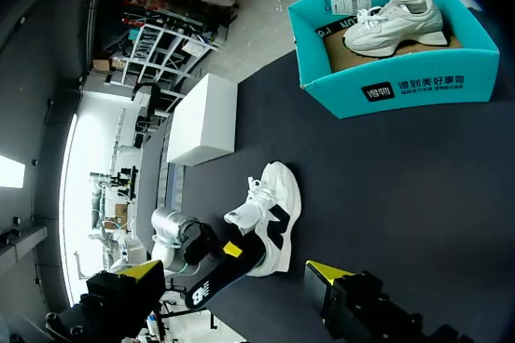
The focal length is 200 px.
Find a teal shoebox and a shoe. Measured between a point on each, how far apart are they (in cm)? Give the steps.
Teal shoebox: pixel (358, 85), depth ≈ 24.2 cm
Shoe: pixel (270, 212), depth ≈ 44.4 cm
Gap across the image ≈ 25.8 cm
Depth gap = 44.4 - 24.2 = 20.2 cm
Straight-line distance = √(gap across the image² + depth gap²) = √(25.8² + 20.2²) = 32.8 cm
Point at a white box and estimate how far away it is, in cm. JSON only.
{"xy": [203, 126], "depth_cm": 62.8}
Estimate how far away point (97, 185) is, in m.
1.438
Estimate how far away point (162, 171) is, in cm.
151.5
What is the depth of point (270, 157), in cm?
56.4
